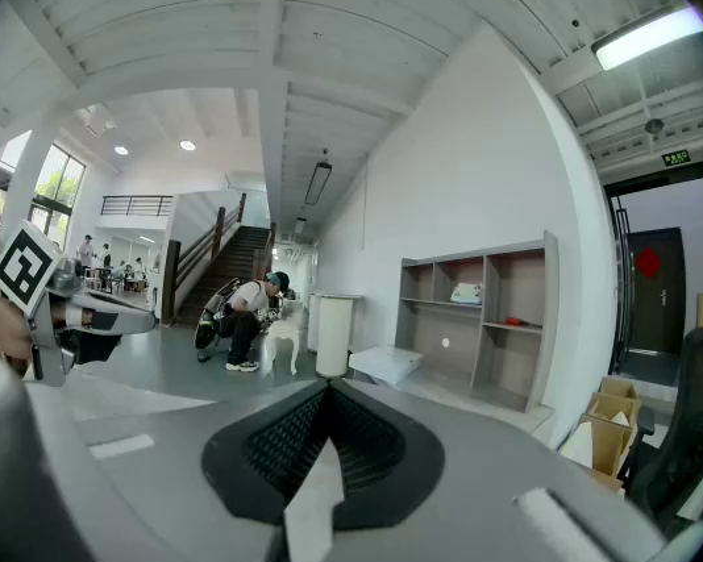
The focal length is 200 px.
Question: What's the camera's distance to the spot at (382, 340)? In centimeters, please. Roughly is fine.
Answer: It's roughly 171 cm from the lens.

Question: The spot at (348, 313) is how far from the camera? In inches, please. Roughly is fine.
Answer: Roughly 68 in from the viewpoint.

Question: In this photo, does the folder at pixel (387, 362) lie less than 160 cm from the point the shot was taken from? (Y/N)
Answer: Y

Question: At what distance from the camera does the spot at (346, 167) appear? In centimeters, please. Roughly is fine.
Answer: It's about 270 cm away.

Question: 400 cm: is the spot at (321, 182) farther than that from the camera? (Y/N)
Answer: N

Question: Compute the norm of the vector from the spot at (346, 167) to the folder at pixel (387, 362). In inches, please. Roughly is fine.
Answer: About 108 in, straight-line.

